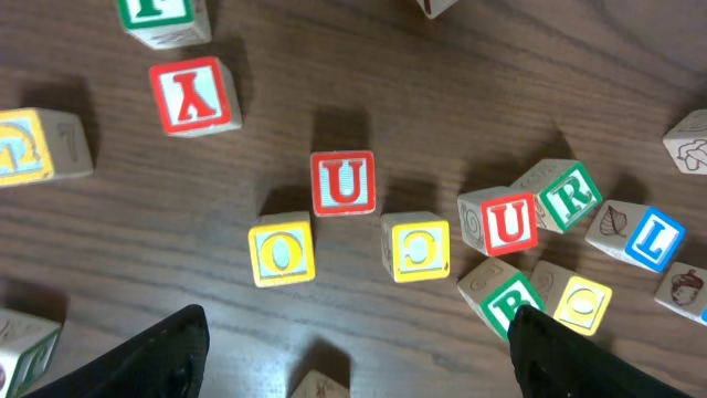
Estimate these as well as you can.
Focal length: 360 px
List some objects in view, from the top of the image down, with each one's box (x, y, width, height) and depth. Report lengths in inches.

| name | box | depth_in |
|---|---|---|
| wooden letter block | [117, 0, 95, 50] | 6.1 |
| wooden letter block | [150, 56, 92, 81] | 6.3 |
| wooden letter block | [0, 108, 93, 79] | 6.1 |
| wooden letter block | [310, 150, 66, 67] | 6.9 |
| wooden letter block | [511, 159, 91, 74] | 7.6 |
| wooden letter block | [457, 187, 81, 69] | 7.4 |
| wooden letter block | [585, 200, 100, 73] | 8.0 |
| wooden letter block | [381, 211, 69, 72] | 7.3 |
| wooden letter block | [249, 211, 67, 76] | 6.8 |
| wooden letter block | [457, 259, 88, 82] | 7.7 |
| wooden letter block | [530, 261, 82, 75] | 7.9 |
| wooden letter block | [0, 308, 62, 90] | 6.8 |

